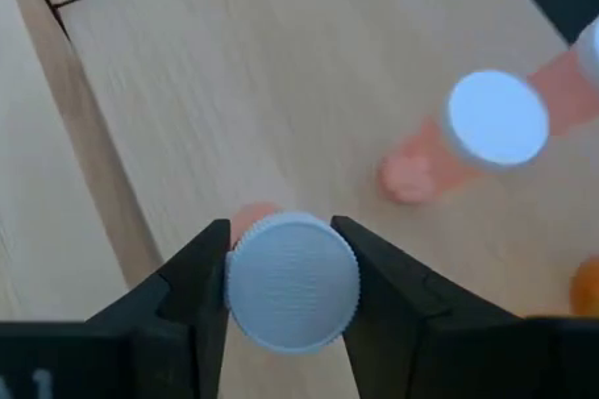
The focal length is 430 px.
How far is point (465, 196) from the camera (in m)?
0.165
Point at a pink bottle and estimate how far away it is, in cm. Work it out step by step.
Location: (294, 281)
Edge pixels: (281, 353), (301, 212)
Apparent span = sqrt((301 - 281)^2 + (353 - 212)^2) = 142 px
Actual span: about 2.7 cm
Distance from the camera = focal length * actual span / apparent span = 430 * 2.7 / 142 = 8.2 cm
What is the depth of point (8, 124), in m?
0.219
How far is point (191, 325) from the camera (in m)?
0.067
